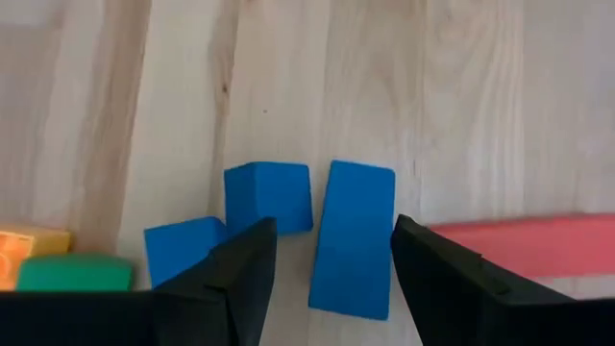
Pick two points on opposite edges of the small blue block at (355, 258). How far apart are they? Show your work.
Real span ≈ 6.1 cm
Edge pixels: (347, 313), (370, 166)
Span in pixels = √((370 − 347)² + (313 − 166)²) = 149 px
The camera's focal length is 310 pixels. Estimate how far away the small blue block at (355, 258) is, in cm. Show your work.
Depth = focal length × real span / span in pixels = 310 × 6.1 / 149 = 12.7 cm
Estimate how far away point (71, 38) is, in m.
0.168
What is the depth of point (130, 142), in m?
0.156
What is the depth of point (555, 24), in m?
0.154
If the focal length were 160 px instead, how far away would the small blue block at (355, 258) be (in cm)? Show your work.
Depth = focal length × real span / span in pixels = 160 × 6.1 / 149 = 6.6 cm
